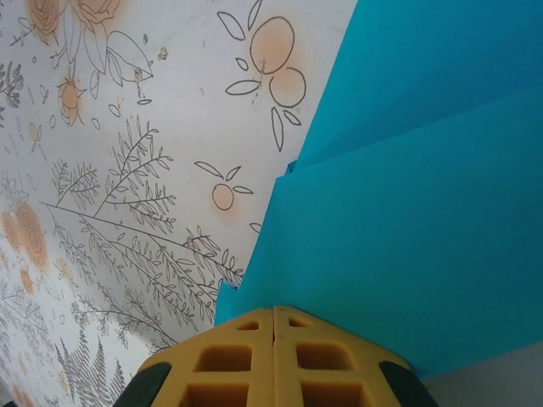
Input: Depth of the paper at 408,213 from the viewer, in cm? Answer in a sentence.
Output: In this image, the depth of the paper at 408,213 is roughly 6.4 cm.
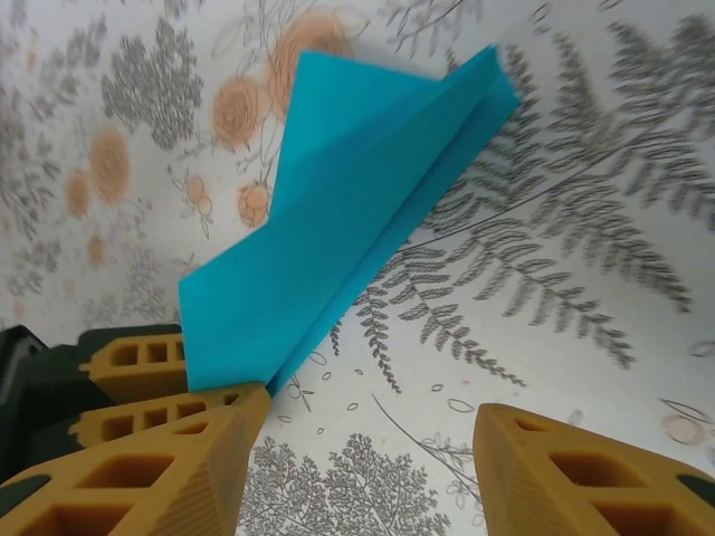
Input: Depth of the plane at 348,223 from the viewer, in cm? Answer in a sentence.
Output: In this image, the depth of the plane at 348,223 is roughly 13.2 cm.
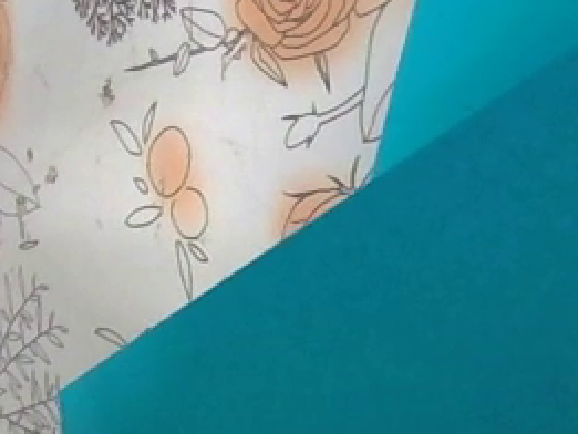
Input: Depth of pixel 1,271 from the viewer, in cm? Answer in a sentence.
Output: In this image, the depth of pixel 1,271 is roughly 20.2 cm.
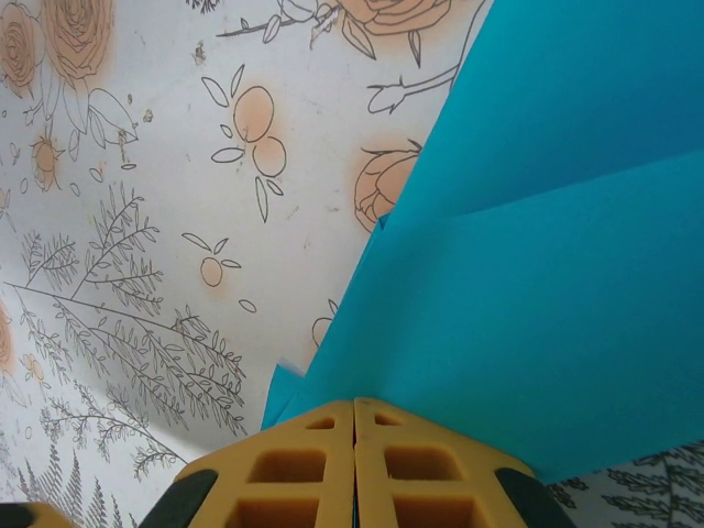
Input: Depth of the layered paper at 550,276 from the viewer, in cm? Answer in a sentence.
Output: In this image, the depth of the layered paper at 550,276 is roughly 6.4 cm.
